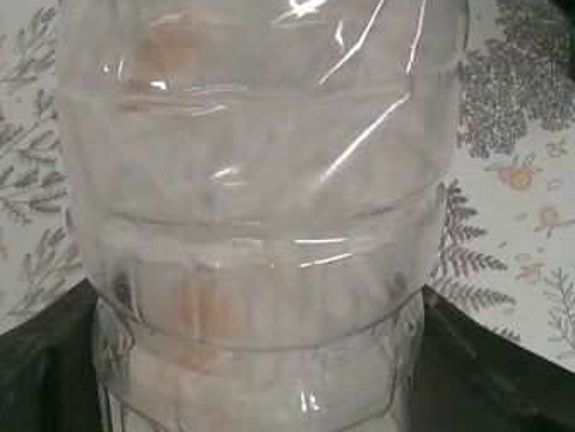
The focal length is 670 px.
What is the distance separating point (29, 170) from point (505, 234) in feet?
0.91

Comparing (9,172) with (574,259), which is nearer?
(574,259)

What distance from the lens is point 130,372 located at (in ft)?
0.36

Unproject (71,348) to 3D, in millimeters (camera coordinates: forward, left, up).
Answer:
(101, 33, -20)

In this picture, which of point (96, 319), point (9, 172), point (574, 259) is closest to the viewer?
point (96, 319)

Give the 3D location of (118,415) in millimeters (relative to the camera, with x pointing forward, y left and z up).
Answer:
(119, 30, -36)

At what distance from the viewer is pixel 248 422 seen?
0.10 metres

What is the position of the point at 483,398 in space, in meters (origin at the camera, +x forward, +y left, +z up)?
(0.081, -0.023, -0.022)

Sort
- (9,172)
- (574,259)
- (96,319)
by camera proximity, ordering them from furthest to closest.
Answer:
(9,172)
(574,259)
(96,319)

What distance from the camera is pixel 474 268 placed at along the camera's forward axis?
364mm

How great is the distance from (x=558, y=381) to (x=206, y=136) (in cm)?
5.7

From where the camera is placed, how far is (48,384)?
0.09 metres

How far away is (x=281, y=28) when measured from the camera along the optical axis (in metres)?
0.09

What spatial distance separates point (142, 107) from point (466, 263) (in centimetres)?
29.6

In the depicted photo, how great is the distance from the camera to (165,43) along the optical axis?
0.09 m

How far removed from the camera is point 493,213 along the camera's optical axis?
36.9 centimetres

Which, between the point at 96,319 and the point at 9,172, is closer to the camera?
the point at 96,319

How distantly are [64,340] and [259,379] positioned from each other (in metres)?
0.03

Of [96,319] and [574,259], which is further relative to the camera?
[574,259]

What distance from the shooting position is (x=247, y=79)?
9.2 centimetres

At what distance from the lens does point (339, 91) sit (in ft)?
0.31

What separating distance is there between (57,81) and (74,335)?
0.34 metres

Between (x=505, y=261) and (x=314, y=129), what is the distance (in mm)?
295
